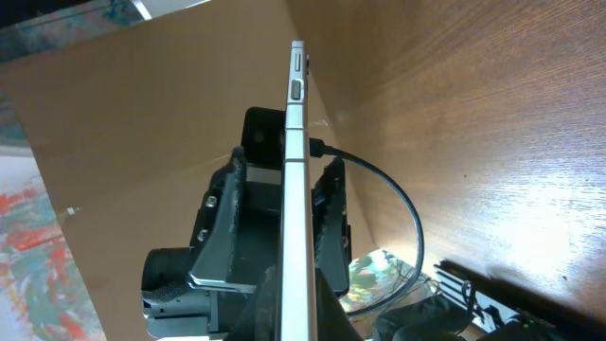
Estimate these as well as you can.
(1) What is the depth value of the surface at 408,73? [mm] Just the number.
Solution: 447
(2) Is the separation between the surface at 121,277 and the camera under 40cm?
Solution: no
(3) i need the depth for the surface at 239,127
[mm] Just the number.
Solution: 848
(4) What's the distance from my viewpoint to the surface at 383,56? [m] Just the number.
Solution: 0.491
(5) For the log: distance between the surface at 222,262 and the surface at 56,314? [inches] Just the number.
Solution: 101.2
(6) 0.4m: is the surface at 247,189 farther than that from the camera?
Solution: no
